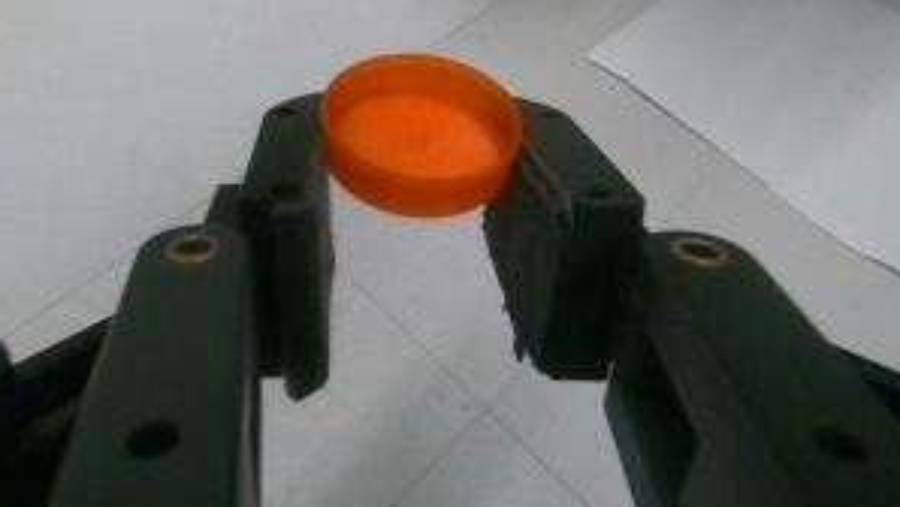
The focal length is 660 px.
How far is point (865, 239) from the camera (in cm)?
17.9
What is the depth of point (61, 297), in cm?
16.6
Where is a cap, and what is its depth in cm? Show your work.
Pixel: (421, 134)
Edge pixels: (324, 135), (523, 135)
Span in the image = 523 − 324 = 199 px
Physical span ≈ 3.2 cm
Depth = focal length × physical span / span in the image = 660 × 3.2 / 199 = 10.6 cm
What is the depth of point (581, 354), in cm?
9.2
